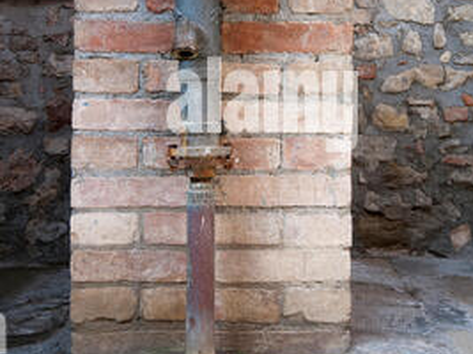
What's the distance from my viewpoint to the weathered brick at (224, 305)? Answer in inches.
70.6
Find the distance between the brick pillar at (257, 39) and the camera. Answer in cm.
179.6
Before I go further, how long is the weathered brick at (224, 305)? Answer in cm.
26.2
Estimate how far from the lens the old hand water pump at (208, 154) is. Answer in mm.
1631
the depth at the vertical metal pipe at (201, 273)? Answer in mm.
1660
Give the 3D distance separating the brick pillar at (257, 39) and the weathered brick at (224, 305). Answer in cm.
50.8
